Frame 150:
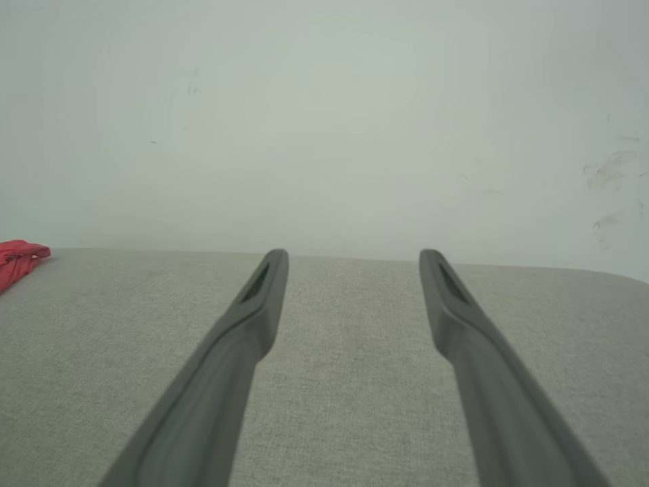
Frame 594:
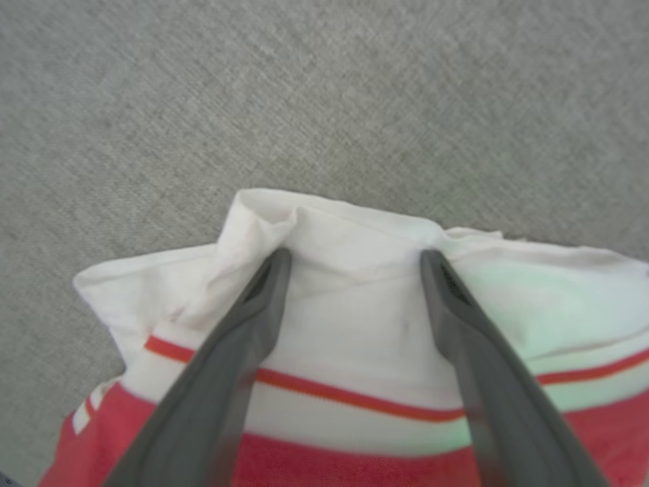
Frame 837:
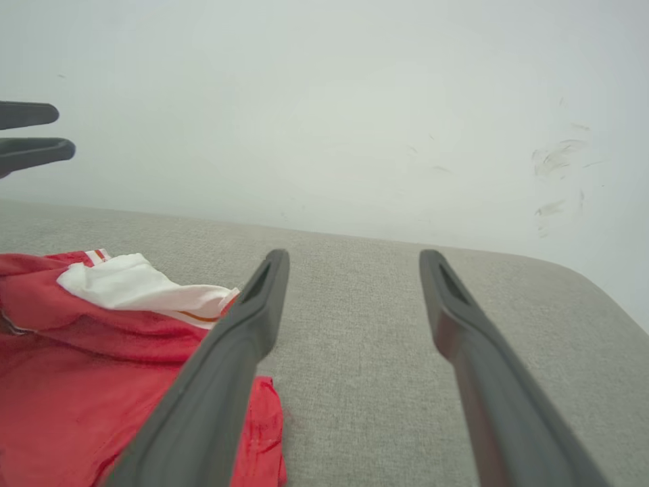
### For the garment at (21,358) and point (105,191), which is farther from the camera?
point (105,191)

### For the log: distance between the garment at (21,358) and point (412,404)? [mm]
260

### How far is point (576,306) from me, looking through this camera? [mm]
342

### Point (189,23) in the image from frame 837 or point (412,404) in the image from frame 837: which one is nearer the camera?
point (412,404) in the image from frame 837

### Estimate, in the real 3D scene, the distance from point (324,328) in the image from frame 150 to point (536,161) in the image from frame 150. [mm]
470

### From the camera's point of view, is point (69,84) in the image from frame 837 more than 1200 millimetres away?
nope

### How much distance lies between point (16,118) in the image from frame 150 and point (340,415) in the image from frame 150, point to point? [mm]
923

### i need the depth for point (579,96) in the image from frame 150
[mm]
484

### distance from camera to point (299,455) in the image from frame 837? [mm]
196

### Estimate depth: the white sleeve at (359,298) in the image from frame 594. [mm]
103

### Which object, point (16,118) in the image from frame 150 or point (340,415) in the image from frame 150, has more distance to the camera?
point (16,118) in the image from frame 150

